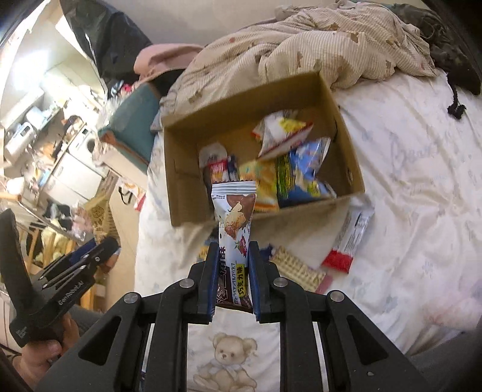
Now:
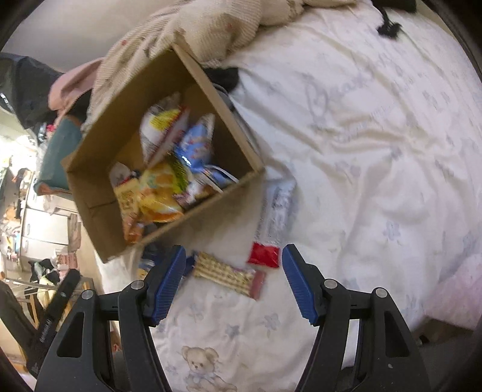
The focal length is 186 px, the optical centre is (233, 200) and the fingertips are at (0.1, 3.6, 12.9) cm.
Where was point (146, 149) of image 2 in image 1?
[267, 143]
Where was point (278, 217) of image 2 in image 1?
[357, 234]
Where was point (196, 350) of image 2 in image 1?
[233, 338]
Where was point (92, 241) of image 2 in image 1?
[168, 202]
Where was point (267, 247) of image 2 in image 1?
[344, 255]
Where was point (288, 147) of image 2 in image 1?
[372, 185]
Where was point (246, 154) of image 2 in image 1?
[354, 179]
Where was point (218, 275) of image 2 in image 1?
[293, 270]
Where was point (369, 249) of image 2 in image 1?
[411, 277]
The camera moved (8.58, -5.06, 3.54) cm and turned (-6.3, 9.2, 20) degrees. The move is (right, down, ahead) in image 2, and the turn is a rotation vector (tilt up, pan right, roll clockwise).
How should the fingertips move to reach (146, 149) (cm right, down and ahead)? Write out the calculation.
Match in image 1: (267, 143)
Lens distortion: too large to triangulate
Depth by eye: about 21.8 cm
Right of the camera: about -11.3 cm
Down from the camera: about -6.7 cm
From the fingertips = (right, down, depth) - fingertips = (-11.3, -6.7, 21.8) - (0.1, 3.6, 12.9) = (-11.4, -10.3, 8.9) cm
Is that point where the fingertips would close? no
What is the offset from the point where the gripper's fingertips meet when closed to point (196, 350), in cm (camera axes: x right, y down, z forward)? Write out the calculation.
Match in image 1: (233, 338)
Lens distortion: too large to triangulate
Depth by eye: about 21.1 cm
Right of the camera: about -5.6 cm
Down from the camera: about 22.8 cm
From the fingertips = (right, down, depth) - fingertips = (-5.6, 22.8, 21.1) - (0.1, 3.6, 12.9) = (-5.7, 19.2, 8.2) cm
Is that point where the fingertips would close? no
